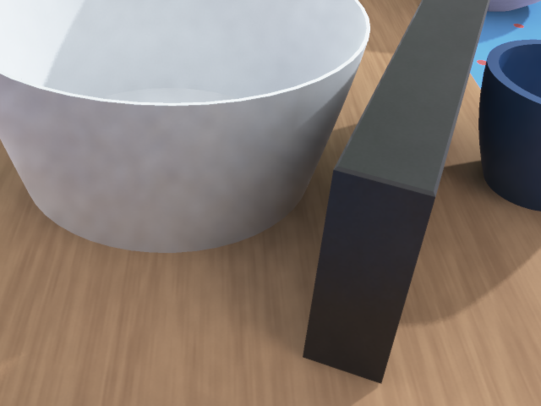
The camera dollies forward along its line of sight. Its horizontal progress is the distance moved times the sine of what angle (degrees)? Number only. 52
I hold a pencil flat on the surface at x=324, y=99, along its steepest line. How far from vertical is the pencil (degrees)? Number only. 10
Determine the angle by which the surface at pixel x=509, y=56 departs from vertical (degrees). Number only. 2
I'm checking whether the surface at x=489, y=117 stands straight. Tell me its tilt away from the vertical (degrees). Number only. 11
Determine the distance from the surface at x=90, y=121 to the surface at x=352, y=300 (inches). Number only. 3.6
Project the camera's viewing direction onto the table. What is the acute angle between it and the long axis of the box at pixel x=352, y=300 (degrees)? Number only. 17
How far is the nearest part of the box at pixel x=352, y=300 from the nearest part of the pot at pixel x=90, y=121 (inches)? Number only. 0.4
